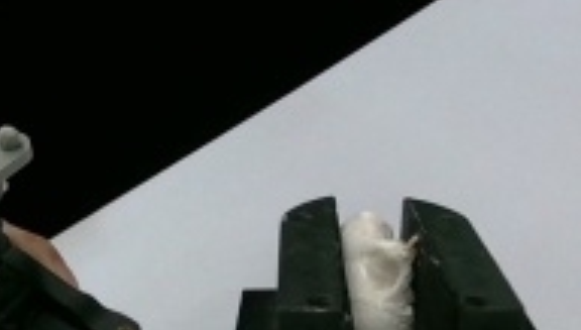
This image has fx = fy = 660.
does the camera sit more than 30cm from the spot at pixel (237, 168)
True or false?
True
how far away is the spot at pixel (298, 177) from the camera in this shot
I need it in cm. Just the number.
40.6
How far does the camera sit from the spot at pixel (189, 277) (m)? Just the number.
0.371
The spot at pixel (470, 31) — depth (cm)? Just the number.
45.5
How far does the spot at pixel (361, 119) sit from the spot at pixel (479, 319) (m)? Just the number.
0.355
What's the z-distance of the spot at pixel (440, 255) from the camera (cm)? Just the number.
8.8
